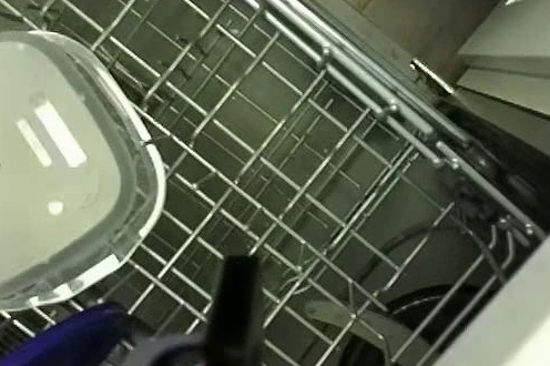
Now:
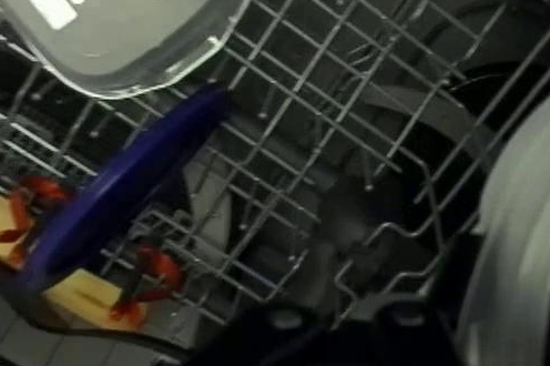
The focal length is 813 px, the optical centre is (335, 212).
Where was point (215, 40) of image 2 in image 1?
[113, 257]
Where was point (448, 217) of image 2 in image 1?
out of view
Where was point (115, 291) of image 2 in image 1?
out of view
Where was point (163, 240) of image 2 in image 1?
out of view
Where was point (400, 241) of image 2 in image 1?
out of view
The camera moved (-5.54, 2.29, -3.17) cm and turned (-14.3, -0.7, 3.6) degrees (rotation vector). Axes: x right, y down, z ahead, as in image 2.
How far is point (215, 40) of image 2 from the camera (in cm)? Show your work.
Match in image 1: (113, 257)
Lens distortion: small
With the camera's turn undone = (113, 257) rotated by (14.3, 0.7, -3.6) degrees = (117, 66)
Disparity in x = 117 - 215 = -98 px
Pixels from centre = 117 - 335 = -218 px
Depth = (focal length * move right - pixels from centre * move ahead) / disparity = (813 * (-5.54) - (-218) * (-3.17)) / (-98) = (-4504.02 - 691.06) / (-98) = -5195.08 / (-98) = 53.0 cm
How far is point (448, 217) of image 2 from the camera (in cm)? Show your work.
Match in image 1: out of view, so can't triangulate
Estimated depth: about 60.8 cm
